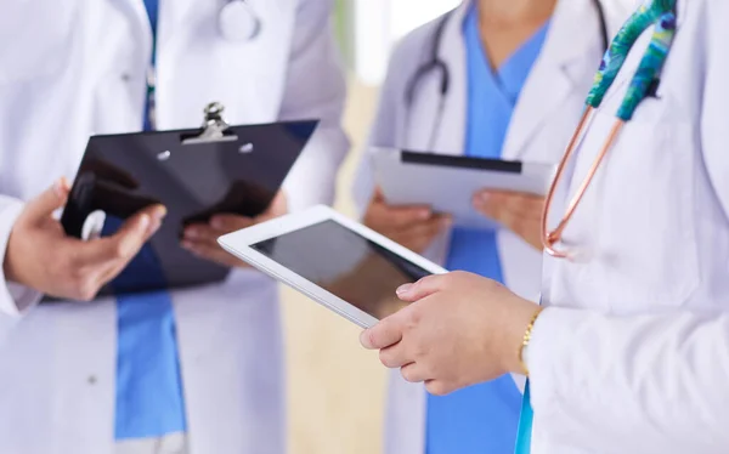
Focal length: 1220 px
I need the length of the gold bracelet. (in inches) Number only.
2.2
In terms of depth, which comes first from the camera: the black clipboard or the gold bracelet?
gold bracelet
